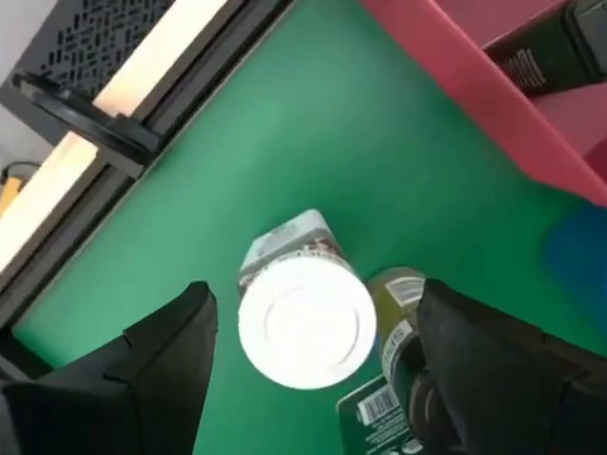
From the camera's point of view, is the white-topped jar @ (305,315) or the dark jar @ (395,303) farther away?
dark jar
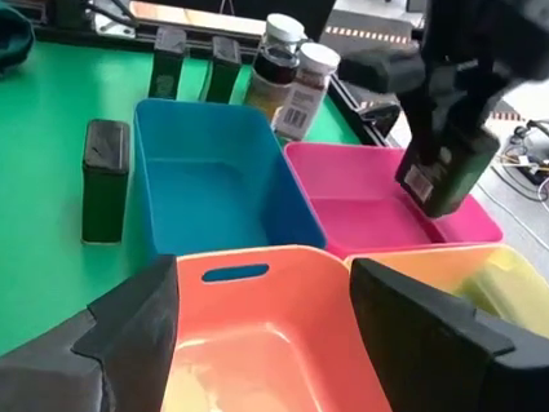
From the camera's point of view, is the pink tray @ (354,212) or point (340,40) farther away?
point (340,40)
